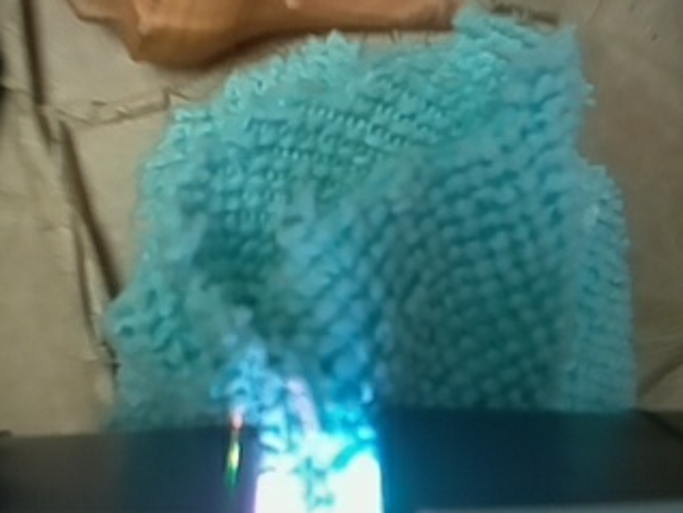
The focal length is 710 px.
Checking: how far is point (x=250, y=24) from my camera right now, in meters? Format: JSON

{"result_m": 0.132}

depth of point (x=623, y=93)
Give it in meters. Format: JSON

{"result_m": 0.149}

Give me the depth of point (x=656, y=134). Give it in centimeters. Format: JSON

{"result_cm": 15.1}

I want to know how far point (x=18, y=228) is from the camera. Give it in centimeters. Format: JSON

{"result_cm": 15.3}

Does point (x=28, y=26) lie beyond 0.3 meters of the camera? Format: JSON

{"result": false}

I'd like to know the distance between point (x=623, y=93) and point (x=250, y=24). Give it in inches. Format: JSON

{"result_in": 3.1}

